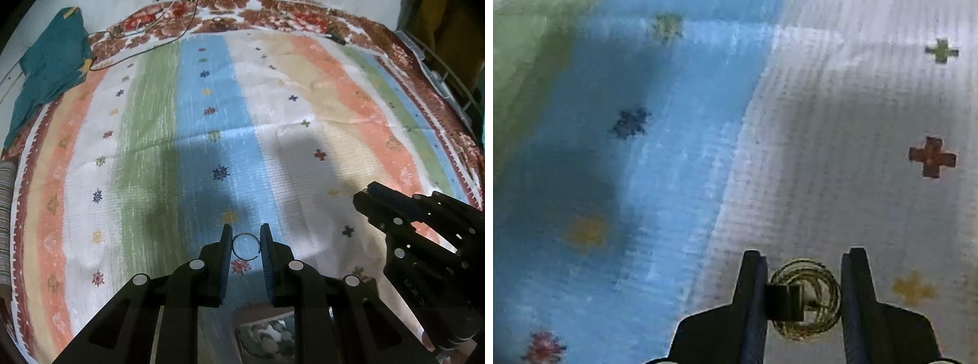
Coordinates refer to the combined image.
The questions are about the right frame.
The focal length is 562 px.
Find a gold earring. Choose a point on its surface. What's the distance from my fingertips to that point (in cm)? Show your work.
Where the fingertips would meet: pixel (817, 291), depth ≈ 12.9 cm
Gold earring: pixel (806, 301), depth ≈ 11.5 cm
Forward = object depth - fingertip depth = 11.5 - 12.9 = -1.4 cm
Right of the fingertips ≈ -0.2 cm
Down from the fingertips ≈ -0.2 cm
Straight-line distance = √(forward² + right² + down²) = √((-1.4)² + (-0.2)² + (-0.2)²) = 1.4 cm
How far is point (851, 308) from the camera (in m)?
0.104
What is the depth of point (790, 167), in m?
0.237
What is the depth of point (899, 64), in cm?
26.0
